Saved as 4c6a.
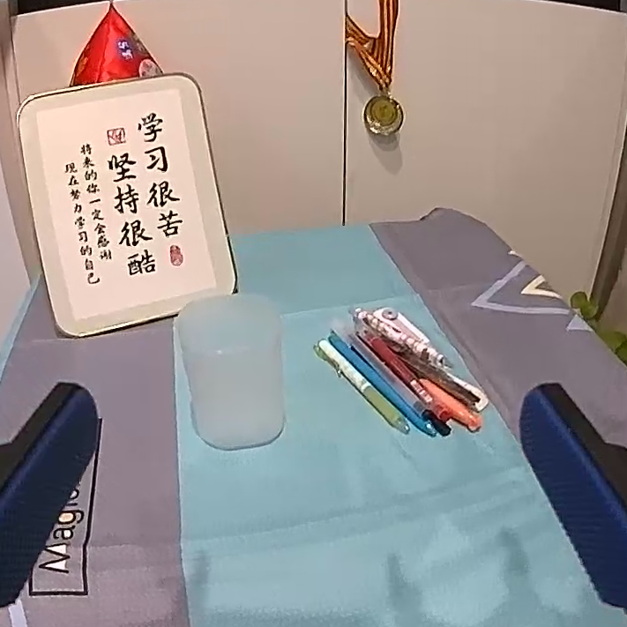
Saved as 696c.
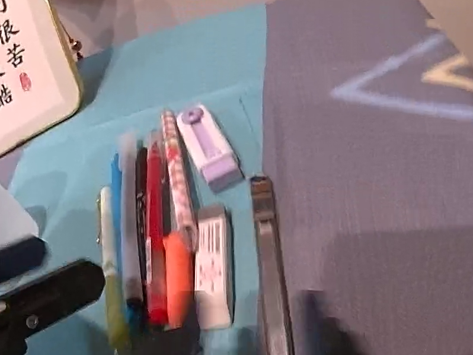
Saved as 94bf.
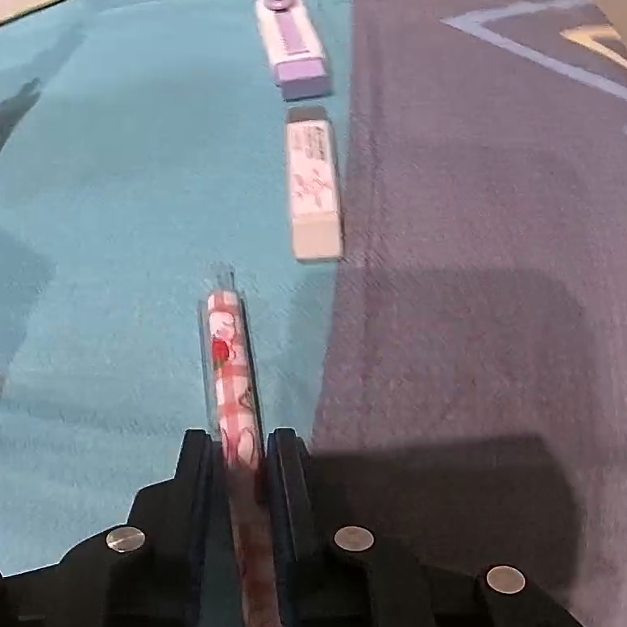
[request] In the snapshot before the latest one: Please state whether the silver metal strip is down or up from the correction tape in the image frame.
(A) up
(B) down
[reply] (B)
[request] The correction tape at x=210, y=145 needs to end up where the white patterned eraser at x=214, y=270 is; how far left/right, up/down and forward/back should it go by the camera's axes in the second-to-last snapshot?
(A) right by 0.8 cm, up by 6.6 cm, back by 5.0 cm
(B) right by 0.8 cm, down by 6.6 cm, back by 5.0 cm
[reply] (B)
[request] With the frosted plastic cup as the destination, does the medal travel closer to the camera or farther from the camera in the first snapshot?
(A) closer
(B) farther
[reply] (A)
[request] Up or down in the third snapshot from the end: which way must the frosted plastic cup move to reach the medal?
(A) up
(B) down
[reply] (A)
